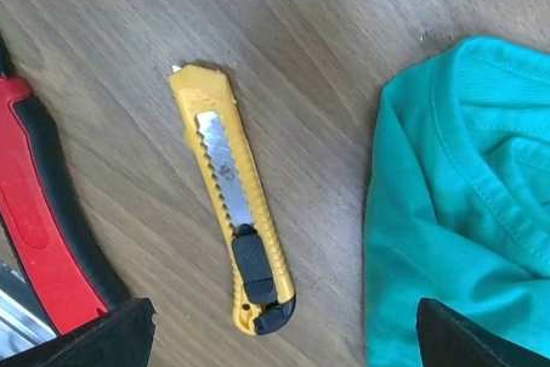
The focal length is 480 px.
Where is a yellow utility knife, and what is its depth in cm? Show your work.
Position in the image: (265, 295)
Opposite edges: (199, 65), (271, 331)
Size in pixels = sqrt((271 - 199)**2 + (331 - 65)**2) = 276 px
Real size ~ 12.7 cm
Depth = focal length * real size / size in pixels = 480 * 12.7 / 276 = 22.1 cm
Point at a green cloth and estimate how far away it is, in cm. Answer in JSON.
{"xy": [526, 207], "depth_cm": 18.1}
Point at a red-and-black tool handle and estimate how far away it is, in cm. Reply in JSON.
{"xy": [11, 131], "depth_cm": 18.9}
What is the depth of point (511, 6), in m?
0.173
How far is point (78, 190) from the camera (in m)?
0.218
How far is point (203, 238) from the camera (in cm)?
22.6
